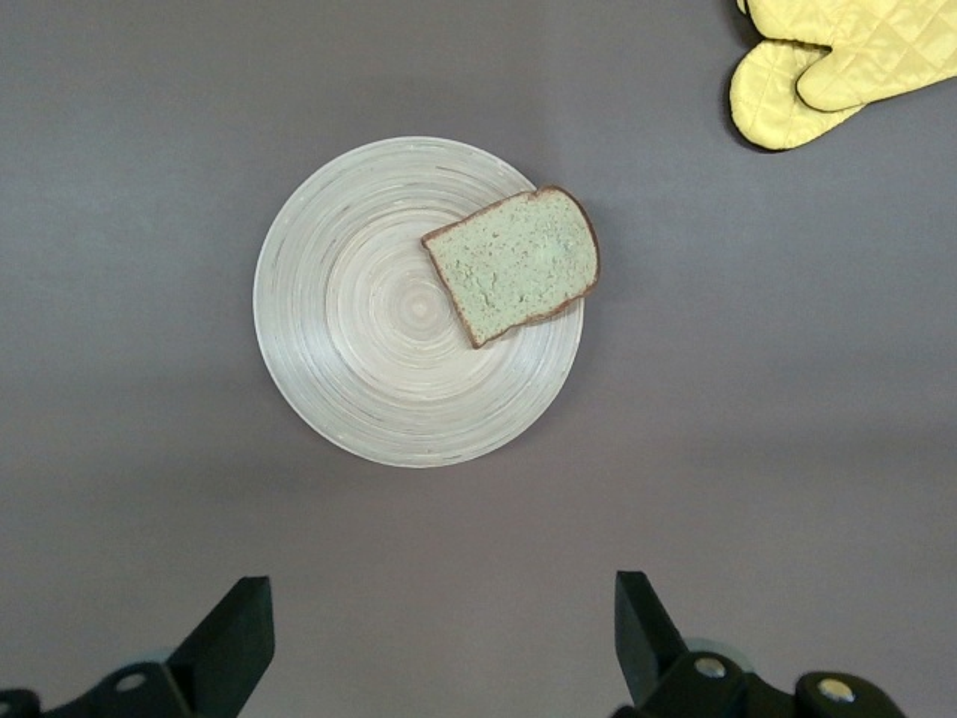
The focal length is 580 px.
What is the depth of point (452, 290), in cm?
53.9
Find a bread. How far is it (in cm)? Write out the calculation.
Location: (519, 258)
Endpoints: (448, 293), (591, 228)
Size in pixels = sqrt((591 - 448)**2 + (293 - 228)**2) = 157 px
True size ~ 14.1 cm
Depth = focal length * true size / size in pixels = 580 * 14.1 / 157 = 52.1 cm
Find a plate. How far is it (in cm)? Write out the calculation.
Location: (370, 358)
Endpoints: (347, 152), (476, 455)
Size in pixels = sqrt((476 - 347)**2 + (455 - 152)**2) = 329 px
True size ~ 30.6 cm
Depth = focal length * true size / size in pixels = 580 * 30.6 / 329 = 53.9 cm
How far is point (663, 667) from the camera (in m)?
0.111
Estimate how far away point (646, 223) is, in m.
0.562
